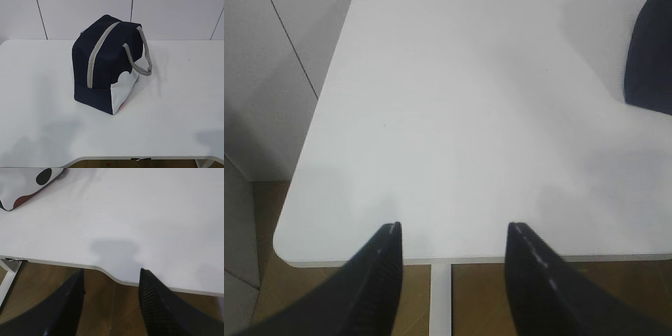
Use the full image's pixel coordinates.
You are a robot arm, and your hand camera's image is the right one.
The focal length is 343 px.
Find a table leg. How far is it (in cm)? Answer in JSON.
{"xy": [441, 302], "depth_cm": 98.4}
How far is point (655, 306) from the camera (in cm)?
102.8
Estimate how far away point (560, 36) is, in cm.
52.6
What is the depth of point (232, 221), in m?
1.123
